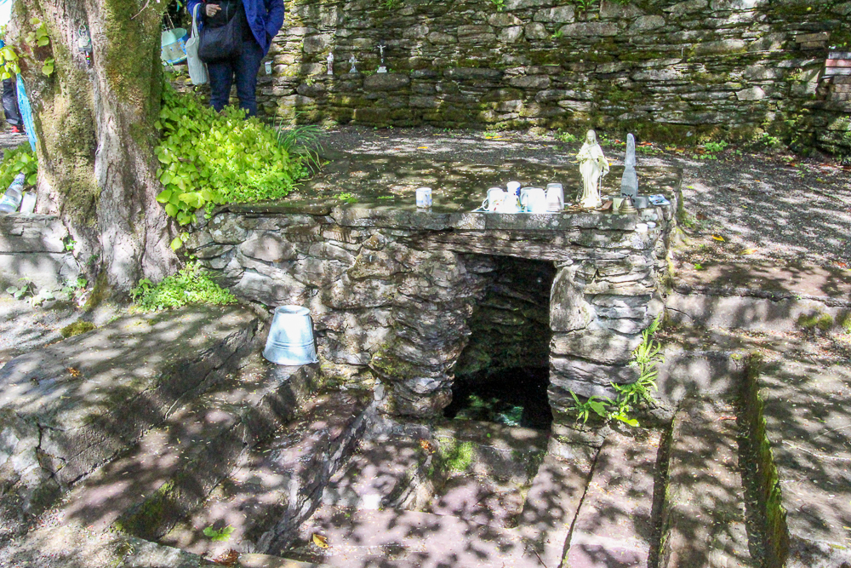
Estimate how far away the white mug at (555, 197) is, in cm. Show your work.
Opposite edges: (554, 182), (555, 212)
True size ≈ 19.4 cm
Size in pixels = √((555 − 554)² + (212 − 182)²) = 30 px
Focal length ≈ 630 px
Depth = focal length × true size / size in pixels = 630 × 19.4 / 30 = 407.4 cm
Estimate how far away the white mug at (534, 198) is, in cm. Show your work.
Opposite edges: (520, 199), (546, 199)
True size ≈ 17.0 cm
Size in pixels = 546 − 520 = 26 px
Depth = focal length × true size / size in pixels = 630 × 17.0 / 26 = 411.9 cm
